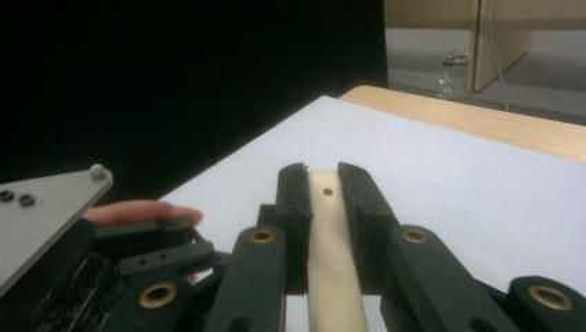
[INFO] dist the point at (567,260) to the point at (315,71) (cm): 114.3
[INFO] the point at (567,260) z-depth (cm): 23.1
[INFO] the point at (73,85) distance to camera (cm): 59.2
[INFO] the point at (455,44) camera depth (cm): 214.9
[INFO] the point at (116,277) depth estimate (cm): 15.1
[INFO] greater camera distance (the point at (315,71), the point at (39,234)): point at (315,71)
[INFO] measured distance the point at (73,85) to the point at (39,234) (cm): 63.1
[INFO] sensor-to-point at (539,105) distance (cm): 139.7
